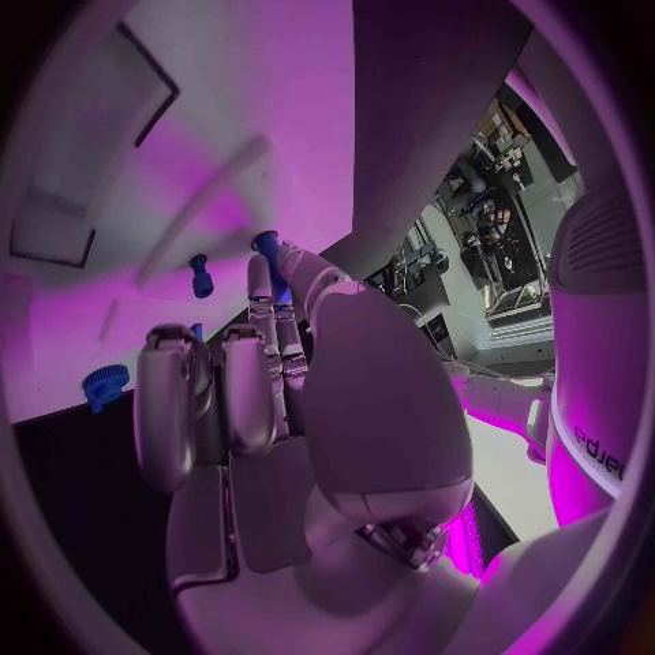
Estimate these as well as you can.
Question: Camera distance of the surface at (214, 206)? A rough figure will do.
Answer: ~8 centimeters

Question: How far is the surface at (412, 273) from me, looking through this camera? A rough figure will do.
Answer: ~137 centimeters

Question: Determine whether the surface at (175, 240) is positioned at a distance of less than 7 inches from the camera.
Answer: Yes

